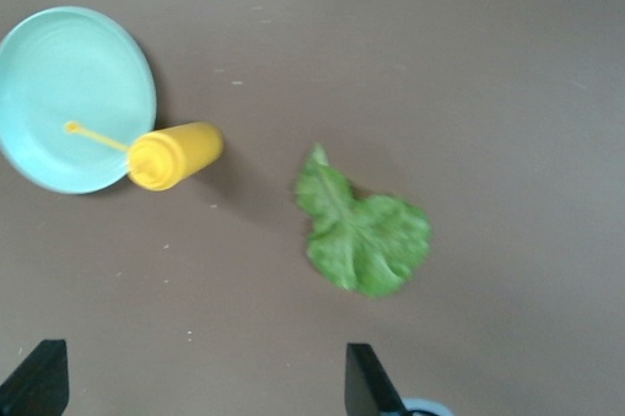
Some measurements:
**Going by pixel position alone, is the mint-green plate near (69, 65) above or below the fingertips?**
above

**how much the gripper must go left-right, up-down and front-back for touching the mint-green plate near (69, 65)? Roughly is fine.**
left 178 mm; up 145 mm; forward 383 mm

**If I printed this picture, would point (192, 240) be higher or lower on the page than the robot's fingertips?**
higher

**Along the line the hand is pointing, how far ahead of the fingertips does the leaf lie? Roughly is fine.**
about 323 mm

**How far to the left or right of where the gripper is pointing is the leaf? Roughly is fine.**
right 142 mm

